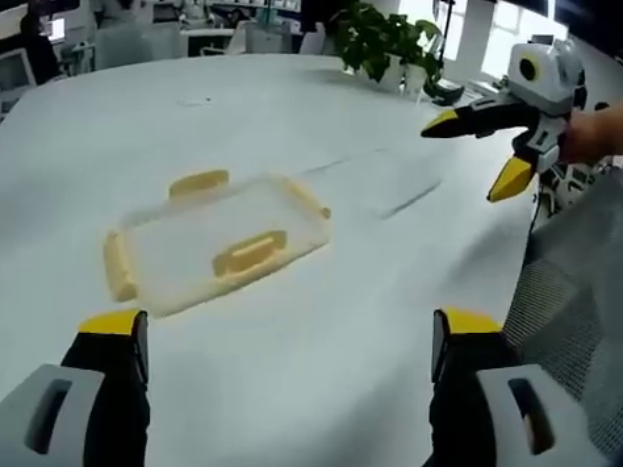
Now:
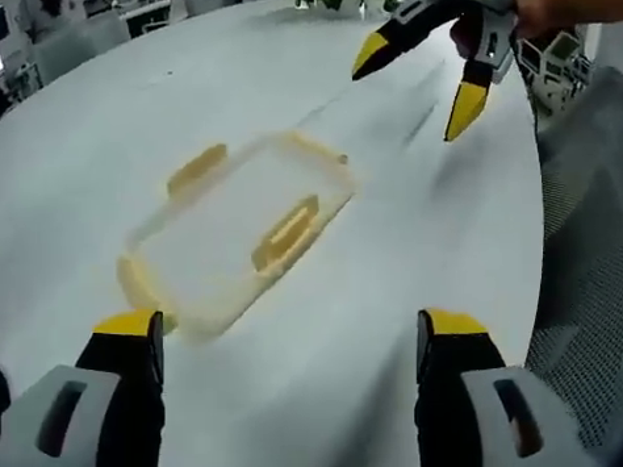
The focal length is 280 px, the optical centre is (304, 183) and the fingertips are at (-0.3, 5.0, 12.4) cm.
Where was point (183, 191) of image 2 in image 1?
[181, 198]
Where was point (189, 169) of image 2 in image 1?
[192, 181]
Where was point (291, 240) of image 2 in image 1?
[252, 260]
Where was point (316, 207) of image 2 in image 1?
[283, 241]
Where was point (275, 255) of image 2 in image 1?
[234, 268]
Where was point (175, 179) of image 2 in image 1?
[177, 186]
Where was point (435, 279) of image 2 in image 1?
[386, 329]
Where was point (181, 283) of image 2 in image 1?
[152, 268]
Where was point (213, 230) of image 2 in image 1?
[195, 236]
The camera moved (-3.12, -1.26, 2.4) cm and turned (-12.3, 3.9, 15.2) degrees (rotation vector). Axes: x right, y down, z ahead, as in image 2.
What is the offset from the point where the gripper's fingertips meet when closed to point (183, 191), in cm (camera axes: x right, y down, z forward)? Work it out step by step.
Same point in image 1: (181, 198)
Lens distortion: small
Without the rotation = (181, 198) rotated by (12.3, -3.9, -15.2) degrees = (158, 173)
Shift in x = 158 − 183 = -25 px
Pixels from centre = 158 − 304 = -146 px
Depth = (focal length × move right − pixels from centre × move ahead) / shift = (280 × (-3.12) − (-146) × 2.4) / (-25) = (-873.6 − (-350.4)) / (-25) = -523.2 / (-25) = 20.9 cm
Right of the camera ≈ -9.7 cm
Down from the camera ≈ 0.6 cm
From the fingertips = (right, down, depth) − fingertips = (-9.7, 0.6, 20.9) − (-0.3, 5.0, 12.4) = (-9.4, -4.4, 8.5) cm
Would closing now pinch that exact spot? no
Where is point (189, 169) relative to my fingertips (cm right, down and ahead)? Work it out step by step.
Same point in image 1: (192, 181)
Lens distortion: small
Without the rotation = (192, 181) rotated by (12.3, -3.9, -15.2) degrees = (163, 153)
Shift in x = 163 − 189 = -26 px
Pixels from centre = 163 − 304 = -141 px
Depth = (focal length × move right − pixels from centre × move ahead) / shift = (280 × (-3.12) − (-141) × 2.4) / (-26) = (-873.6 − (-338.4)) / (-26) = -535.2 / (-26) = 20.6 cm
Right of the camera ≈ -9.0 cm
Down from the camera ≈ -1.1 cm
From the fingertips = (right, down, depth) − fingertips = (-9.0, -1.1, 20.6) − (-0.3, 5.0, 12.4) = (-8.7, -6.1, 8.2) cm
Would closing now pinch that exact spot? no
